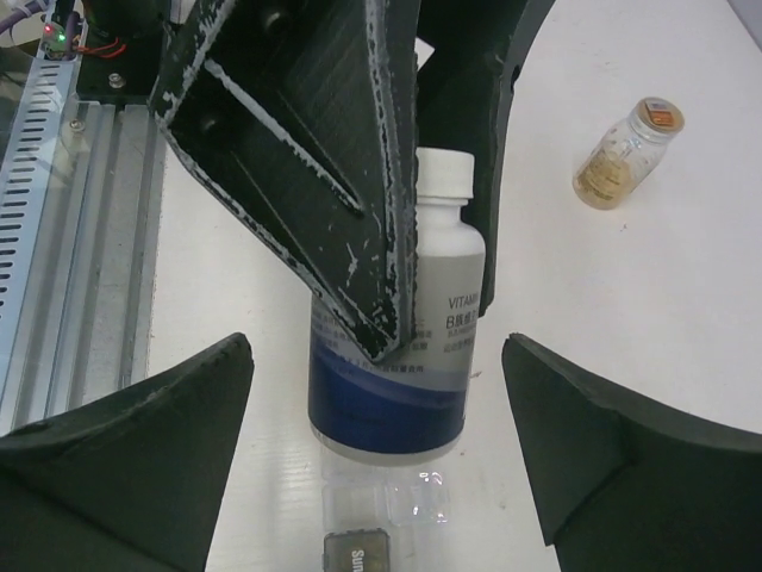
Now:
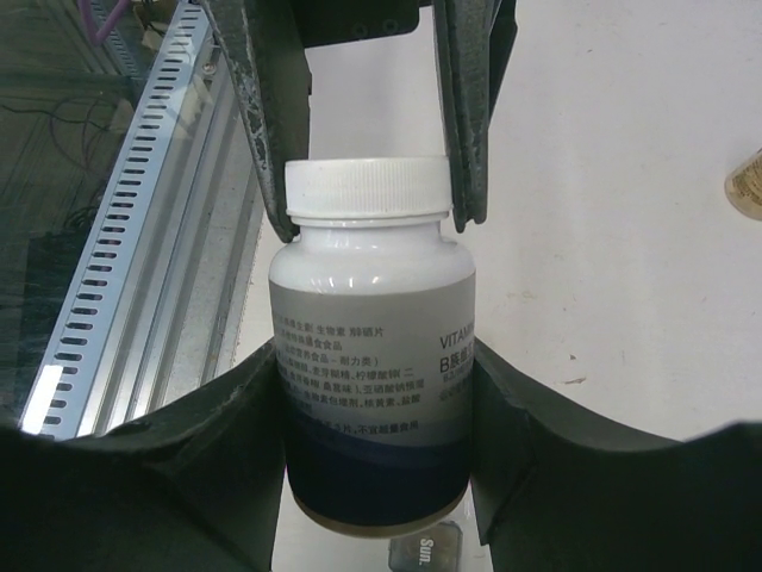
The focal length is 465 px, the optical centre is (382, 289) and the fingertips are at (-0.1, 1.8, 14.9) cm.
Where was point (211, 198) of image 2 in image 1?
[97, 256]
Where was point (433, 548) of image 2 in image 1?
[365, 557]
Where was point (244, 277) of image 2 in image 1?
[144, 331]
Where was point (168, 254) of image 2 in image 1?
[57, 321]
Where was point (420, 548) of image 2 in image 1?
[352, 560]
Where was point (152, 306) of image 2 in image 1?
[47, 376]
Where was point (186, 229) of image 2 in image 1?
[74, 292]
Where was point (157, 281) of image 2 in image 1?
[48, 350]
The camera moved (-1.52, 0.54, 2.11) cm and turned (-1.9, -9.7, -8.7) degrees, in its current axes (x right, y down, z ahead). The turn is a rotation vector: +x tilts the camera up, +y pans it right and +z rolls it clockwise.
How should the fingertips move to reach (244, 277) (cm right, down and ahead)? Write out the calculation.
In image 1: (144, 331)
Lens distortion: small, but the point shifts too little to triangulate reliably
Depth by eye ≈ 33.5 cm
Right of the camera = (x − centre x) × depth ÷ focal length = (244 − 382) × 33.5 ÷ 465 = -9.9 cm
Down from the camera = (y − centre y) × depth ÷ focal length = (277 − 289) × 33.5 ÷ 465 = -0.9 cm
From the fingertips = (right, down, depth) − fingertips = (-9.9, -0.9, 33.5) − (-0.1, 1.8, 14.9) = (-9.8, -2.7, 18.6) cm
Would the fingertips close on that exact spot? no
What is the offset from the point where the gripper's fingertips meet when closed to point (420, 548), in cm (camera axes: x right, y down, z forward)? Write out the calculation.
In image 1: (352, 560)
Lens distortion: small
Without the rotation = (352, 560) rotated by (1.9, 9.7, 8.7) degrees = (392, 537)
Shift in x = 392 − 420 = -28 px
Pixels from centre = 392 − 382 = 10 px
Depth = (focal length × move right − pixels from centre × move ahead) ÷ shift = (465 × (-1.52) − 10 × 2.11) ÷ (-28) = (-706.8 − 21.1) ÷ (-28) = -727.9 ÷ (-28) = 26.0 cm
Right of the camera ≈ 2.2 cm
Down from the camera ≈ 14.7 cm
From the fingertips = (right, down, depth) − fingertips = (2.2, 14.7, 26.0) − (-0.1, 1.8, 14.9) = (2.3, 12.9, 11.1) cm
Would the fingertips close on that exact spot? no
